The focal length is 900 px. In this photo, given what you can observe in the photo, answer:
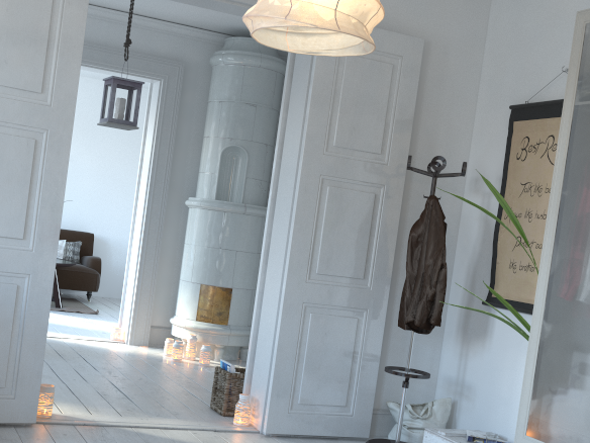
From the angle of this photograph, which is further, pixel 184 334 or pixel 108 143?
pixel 108 143

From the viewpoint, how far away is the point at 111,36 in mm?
7603

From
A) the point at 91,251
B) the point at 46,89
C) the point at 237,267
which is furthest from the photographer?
the point at 91,251

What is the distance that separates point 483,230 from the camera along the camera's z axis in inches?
209

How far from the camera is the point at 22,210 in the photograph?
4.31 metres

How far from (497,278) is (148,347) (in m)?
3.65

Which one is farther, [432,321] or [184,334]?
[184,334]

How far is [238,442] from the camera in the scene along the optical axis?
473 centimetres

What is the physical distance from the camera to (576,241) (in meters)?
6.11

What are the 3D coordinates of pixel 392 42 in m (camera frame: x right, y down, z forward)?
(0.55, -1.01, 5.17)

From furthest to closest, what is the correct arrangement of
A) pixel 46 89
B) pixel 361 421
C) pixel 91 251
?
pixel 91 251, pixel 361 421, pixel 46 89

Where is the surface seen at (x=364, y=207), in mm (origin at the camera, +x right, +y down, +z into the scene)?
(390, -76, 5141)

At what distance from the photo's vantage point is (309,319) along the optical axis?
503 centimetres

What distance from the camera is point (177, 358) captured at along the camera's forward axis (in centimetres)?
713

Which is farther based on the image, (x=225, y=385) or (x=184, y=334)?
(x=184, y=334)

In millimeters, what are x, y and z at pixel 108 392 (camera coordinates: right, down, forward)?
(-1171, 1076, 5526)

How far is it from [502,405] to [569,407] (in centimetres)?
102

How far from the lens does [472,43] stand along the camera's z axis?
5.50m

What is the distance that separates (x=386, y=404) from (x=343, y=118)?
66.8 inches

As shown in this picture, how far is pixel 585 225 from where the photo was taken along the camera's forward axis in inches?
239

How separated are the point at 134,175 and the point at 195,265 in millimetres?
4560

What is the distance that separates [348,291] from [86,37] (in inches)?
146

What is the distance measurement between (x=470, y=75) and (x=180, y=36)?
126 inches
